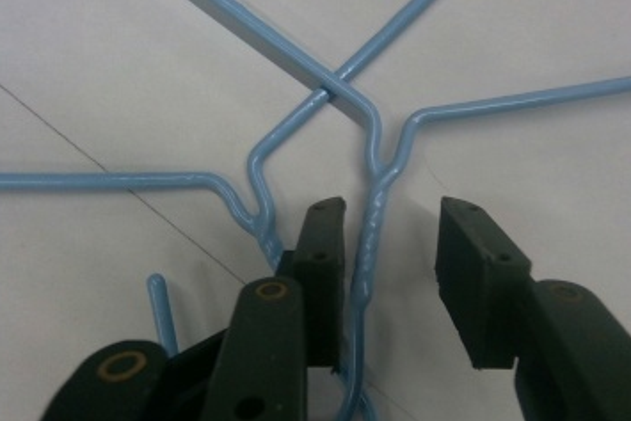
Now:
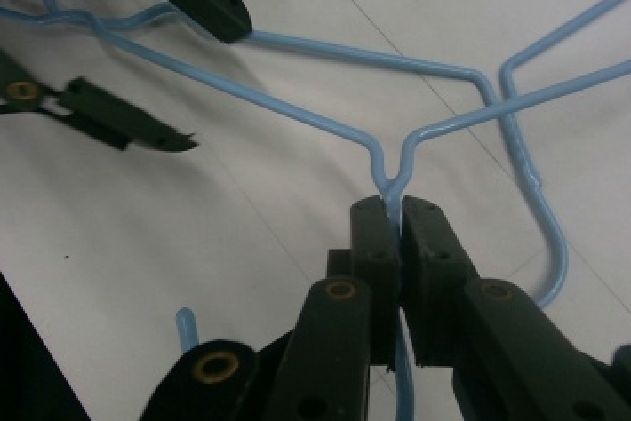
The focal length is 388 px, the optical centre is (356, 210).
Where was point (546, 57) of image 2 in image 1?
[310, 132]
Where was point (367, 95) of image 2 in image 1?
[56, 237]
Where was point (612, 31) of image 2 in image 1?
[392, 79]
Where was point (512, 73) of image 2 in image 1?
[265, 166]
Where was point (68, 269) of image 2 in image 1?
out of view
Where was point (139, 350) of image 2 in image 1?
out of view
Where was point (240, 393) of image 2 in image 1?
on the gripper
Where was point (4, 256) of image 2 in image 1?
out of view
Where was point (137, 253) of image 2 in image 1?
out of view
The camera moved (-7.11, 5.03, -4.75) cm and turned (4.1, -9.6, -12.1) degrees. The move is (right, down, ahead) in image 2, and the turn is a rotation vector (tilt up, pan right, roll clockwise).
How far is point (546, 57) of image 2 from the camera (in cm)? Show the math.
In image 1: (310, 132)
Lens distortion: small
Corrected for the turn = (310, 132) rotated by (-4.1, 9.6, 12.1) degrees = (389, 160)
Disparity in x = 389 − 546 = -157 px
Pixels from centre = 389 − 356 = 33 px
Depth = (focal length × move right − pixels from centre × move ahead) / disparity = (388 × (-7.11) − 33 × (-4.75)) / (-157) = (-2758.68 − (-156.75)) / (-157) = -2601.93 / (-157) = 16.6 cm
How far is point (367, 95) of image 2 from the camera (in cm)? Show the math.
In image 1: (56, 237)
Lens distortion: small
Corrected for the turn = (56, 237) rotated by (-4.1, 9.6, 12.1) degrees = (146, 210)
Disparity in x = 146 − 367 = -221 px
Pixels from centre = 146 − 356 = -210 px
Depth = (focal length × move right − pixels from centre × move ahead) / disparity = (388 × (-7.11) − (-210) × (-4.75)) / (-221) = (-2758.68 − 997.5) / (-221) = -3756.18 / (-221) = 17.0 cm
